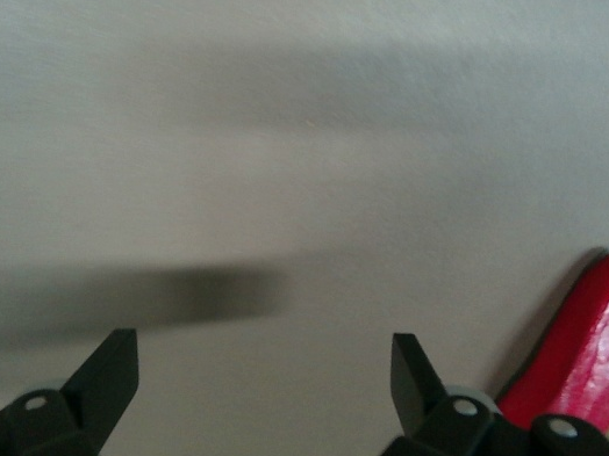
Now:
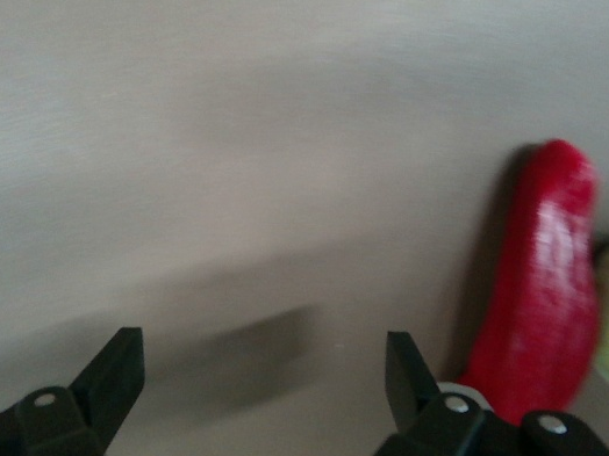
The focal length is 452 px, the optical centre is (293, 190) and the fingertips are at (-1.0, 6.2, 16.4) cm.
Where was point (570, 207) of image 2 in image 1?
out of view
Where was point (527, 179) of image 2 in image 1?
[592, 276]
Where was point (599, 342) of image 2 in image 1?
out of view
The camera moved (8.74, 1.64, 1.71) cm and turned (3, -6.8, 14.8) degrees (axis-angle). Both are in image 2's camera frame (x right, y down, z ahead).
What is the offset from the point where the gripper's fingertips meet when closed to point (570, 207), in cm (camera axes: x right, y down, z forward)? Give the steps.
Same point in image 1: out of view, so can't triangulate
Depth by eye ~ 17.5 cm
Right of the camera = (x - centre x) * depth / focal length = (570 - 293) * 17.5 / 452 = 10.7 cm
Down from the camera = (y - centre y) * depth / focal length = (207 - 190) * 17.5 / 452 = 0.7 cm
From the fingertips = (right, down, depth) - fingertips = (10.7, 0.7, 17.5) - (-1.0, 6.2, 16.4) = (11.7, -5.5, 1.1) cm
Would the fingertips close on that exact spot? no
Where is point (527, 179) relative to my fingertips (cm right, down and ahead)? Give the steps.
Same point in image 1: (592, 276)
Lens distortion: small
With the camera's turn undone = (592, 276) rotated by (-3, 6.8, -14.8) degrees = (695, 215)
Disparity in x = 695 - 527 = 168 px
Pixels from centre = 695 - 293 = 402 px
Depth = (focal length * move right - pixels from centre * move ahead) / disparity = (452 * 8.74 - 402 * 1.71) / 168 = (3950.48 - 687.42) / 168 = 3263.06 / 168 = 19.4 cm
Right of the camera = (x - centre x) * depth / focal length = (527 - 293) * 19.4 / 452 = 10.0 cm
Down from the camera = (y - centre y) * depth / focal length = (179 - 190) * 19.4 / 452 = -0.5 cm
From the fingertips = (right, down, depth) - fingertips = (10.0, -0.5, 19.4) - (-1.0, 6.2, 16.4) = (11.0, -6.7, 3.0) cm
Would the fingertips close on that exact spot? no
